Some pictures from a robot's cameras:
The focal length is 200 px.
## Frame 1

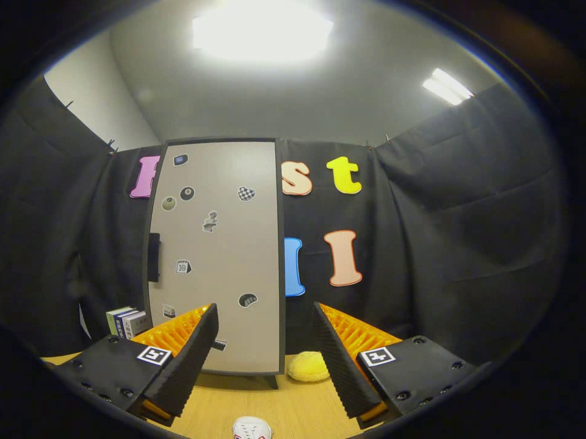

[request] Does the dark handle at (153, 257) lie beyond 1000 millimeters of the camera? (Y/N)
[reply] N.
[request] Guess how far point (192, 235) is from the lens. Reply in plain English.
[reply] That's 475 millimeters.
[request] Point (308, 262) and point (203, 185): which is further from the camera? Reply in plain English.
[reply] Point (308, 262), I'd say.
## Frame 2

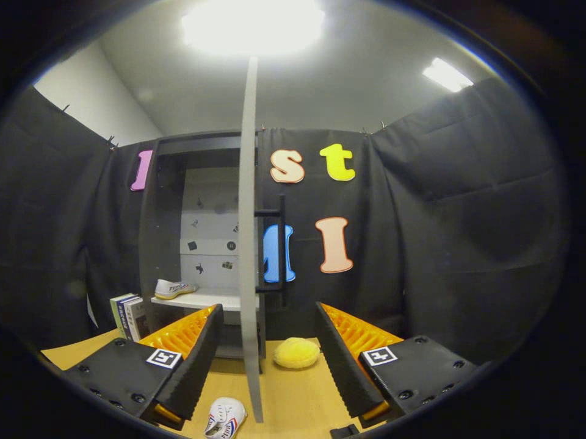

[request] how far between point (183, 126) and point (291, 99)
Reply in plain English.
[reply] That's roughly 1405 millimeters.
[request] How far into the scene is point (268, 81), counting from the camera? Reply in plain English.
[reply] 1552 millimeters from the camera.
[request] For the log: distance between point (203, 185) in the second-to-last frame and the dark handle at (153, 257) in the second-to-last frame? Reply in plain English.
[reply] I'd say 269 millimeters.
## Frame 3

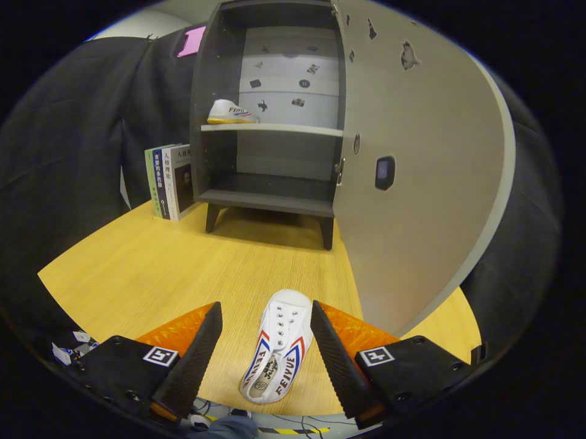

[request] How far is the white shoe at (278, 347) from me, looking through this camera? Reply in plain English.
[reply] It's 182 millimeters away.
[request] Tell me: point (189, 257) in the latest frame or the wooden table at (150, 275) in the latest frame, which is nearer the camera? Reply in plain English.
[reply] The wooden table at (150, 275) in the latest frame sits closer.
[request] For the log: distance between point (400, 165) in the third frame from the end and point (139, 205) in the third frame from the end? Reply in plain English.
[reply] Best guess: 1519 millimeters.
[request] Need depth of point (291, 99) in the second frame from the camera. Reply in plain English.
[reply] 1761 millimeters from the camera.
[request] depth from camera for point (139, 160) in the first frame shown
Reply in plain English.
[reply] Its depth is about 952 millimeters.
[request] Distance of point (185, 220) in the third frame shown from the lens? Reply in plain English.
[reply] I'd estimate 518 millimeters.
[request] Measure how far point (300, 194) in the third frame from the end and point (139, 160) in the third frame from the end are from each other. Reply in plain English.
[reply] I get 1054 millimeters.
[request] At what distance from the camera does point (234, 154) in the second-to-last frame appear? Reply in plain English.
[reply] 676 millimeters, roughly.
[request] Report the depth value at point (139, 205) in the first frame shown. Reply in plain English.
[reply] 888 millimeters, roughly.
